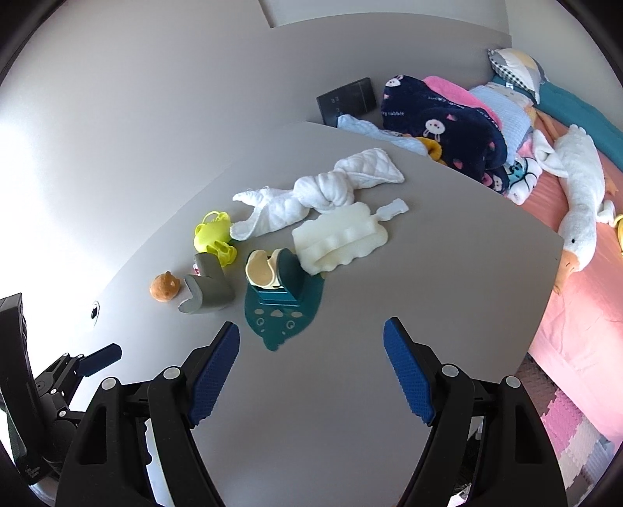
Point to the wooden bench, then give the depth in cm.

I can't see the wooden bench here.

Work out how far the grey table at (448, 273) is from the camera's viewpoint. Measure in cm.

Estimated at 19.1 centimeters.

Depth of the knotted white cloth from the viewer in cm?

Depth: 23.4 centimeters.

